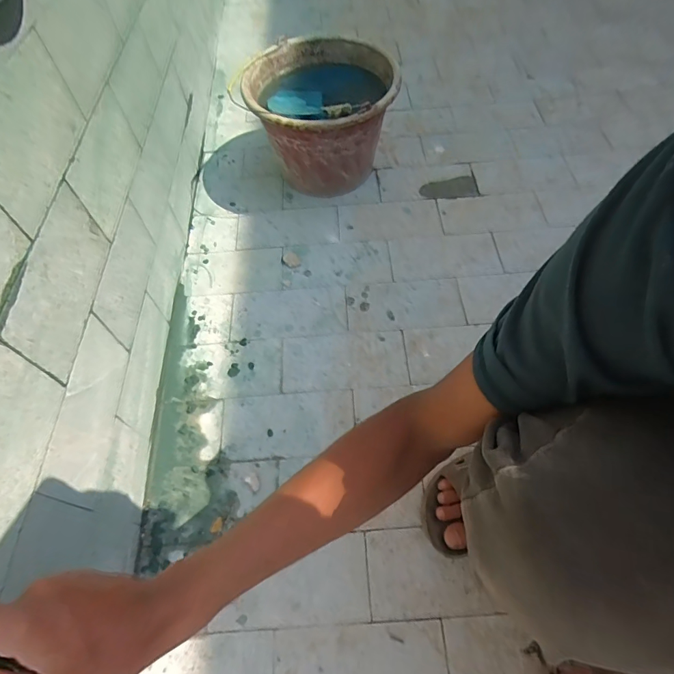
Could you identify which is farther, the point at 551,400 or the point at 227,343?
the point at 227,343

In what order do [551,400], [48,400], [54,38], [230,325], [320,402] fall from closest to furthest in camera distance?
[551,400]
[48,400]
[54,38]
[320,402]
[230,325]

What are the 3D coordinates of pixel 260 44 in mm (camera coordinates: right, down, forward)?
(-205, -781, 1109)

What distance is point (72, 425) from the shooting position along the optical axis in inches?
17.14

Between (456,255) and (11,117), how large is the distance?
0.65m

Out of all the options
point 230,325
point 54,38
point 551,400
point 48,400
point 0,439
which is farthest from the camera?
point 230,325

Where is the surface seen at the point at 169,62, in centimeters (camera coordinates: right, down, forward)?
(-31.5, -51.7, 78.4)

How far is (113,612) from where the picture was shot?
0.27m

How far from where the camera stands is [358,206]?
84.3 centimetres

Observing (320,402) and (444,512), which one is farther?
(320,402)

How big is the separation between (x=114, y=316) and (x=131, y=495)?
0.765 feet

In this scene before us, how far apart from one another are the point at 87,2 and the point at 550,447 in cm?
69.7

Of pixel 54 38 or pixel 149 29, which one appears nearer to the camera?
pixel 54 38

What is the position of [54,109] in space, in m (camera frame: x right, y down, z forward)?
(-0.300, -0.242, 0.441)

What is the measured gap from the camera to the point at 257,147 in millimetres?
946

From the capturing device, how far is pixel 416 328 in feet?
2.30

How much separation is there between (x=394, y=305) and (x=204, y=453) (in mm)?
388

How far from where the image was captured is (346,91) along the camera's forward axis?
862 millimetres

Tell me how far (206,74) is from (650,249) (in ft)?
3.68

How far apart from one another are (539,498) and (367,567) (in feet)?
1.32

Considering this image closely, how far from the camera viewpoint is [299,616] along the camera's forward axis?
0.51m

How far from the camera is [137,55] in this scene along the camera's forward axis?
646 millimetres

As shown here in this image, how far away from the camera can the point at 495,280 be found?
74.3 cm
